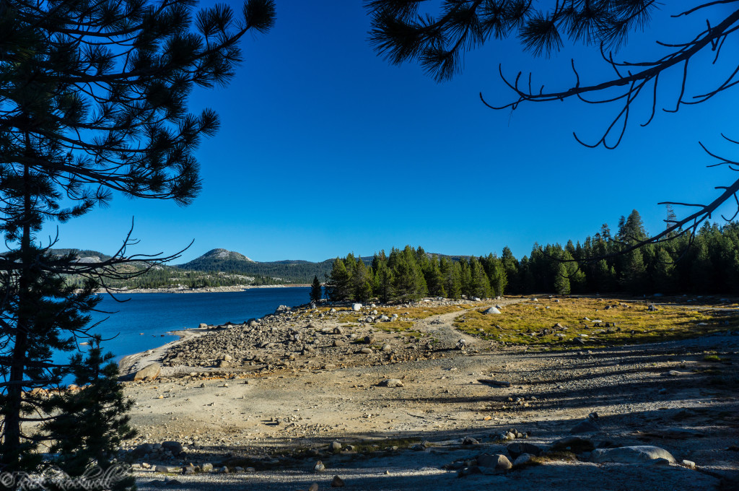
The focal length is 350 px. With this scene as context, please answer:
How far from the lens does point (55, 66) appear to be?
10.5 feet

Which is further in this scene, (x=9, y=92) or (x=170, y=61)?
(x=170, y=61)

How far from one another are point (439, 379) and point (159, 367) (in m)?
15.9

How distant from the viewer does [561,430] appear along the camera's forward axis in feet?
27.1

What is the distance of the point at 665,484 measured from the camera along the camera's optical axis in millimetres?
4492

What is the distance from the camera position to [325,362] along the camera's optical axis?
21.1 meters

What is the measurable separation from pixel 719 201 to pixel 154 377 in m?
23.2

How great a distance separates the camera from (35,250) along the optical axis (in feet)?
11.3

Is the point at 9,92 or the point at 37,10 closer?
the point at 9,92

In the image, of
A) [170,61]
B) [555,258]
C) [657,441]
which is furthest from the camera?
[657,441]

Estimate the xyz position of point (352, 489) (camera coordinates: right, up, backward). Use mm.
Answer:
(-281, -4052, -5859)

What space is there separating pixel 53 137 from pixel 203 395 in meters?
14.3

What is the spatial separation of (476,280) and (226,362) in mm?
52700

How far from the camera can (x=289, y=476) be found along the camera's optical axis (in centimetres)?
689

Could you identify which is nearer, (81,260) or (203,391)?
(81,260)

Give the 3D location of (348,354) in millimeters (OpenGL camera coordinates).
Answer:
(-1314, -6983, -22562)

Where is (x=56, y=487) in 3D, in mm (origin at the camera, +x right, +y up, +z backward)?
(-3131, -2416, -3535)

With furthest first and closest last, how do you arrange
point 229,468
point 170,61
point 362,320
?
point 362,320 → point 229,468 → point 170,61

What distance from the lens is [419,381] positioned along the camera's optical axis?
1577 cm

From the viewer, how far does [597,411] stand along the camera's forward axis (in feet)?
31.9

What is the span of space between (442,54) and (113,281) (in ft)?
15.6

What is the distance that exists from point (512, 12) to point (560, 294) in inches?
3262

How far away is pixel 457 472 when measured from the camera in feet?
19.4
